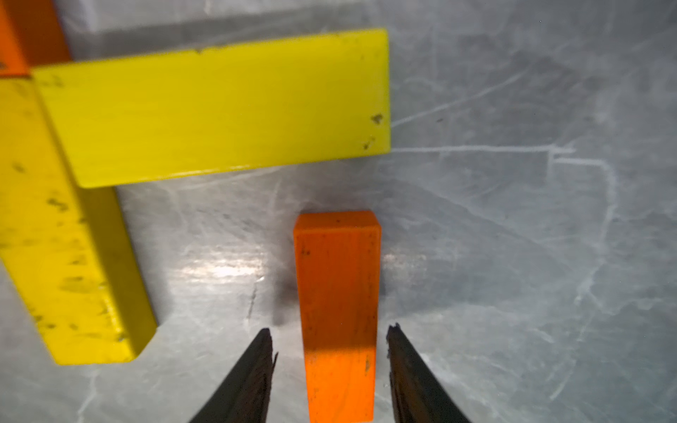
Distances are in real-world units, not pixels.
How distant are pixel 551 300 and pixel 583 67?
88mm

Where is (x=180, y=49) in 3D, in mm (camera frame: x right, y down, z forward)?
(-45, -44, 72)

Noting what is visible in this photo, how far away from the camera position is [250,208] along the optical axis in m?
0.09

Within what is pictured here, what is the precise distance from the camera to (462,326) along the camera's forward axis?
109 millimetres

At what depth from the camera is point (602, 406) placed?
5.15 inches

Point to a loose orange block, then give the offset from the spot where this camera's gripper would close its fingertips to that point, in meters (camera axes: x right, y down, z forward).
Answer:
[337, 286], offset (0.001, -0.025, -0.013)

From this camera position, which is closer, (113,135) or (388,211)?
(113,135)

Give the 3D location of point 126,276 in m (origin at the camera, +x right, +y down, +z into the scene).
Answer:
(-0.075, 0.024, 0.087)

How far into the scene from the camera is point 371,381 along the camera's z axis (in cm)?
9.7

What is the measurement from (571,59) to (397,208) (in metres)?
0.07

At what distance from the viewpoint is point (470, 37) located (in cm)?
7.3

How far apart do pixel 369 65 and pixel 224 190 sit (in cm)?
6.1

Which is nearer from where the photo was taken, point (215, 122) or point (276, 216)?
point (215, 122)

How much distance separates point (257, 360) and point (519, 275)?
0.358 feet

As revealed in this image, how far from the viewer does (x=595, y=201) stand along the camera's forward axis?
92 millimetres

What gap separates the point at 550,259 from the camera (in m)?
0.10

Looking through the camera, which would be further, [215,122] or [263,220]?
[263,220]

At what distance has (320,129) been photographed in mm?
66
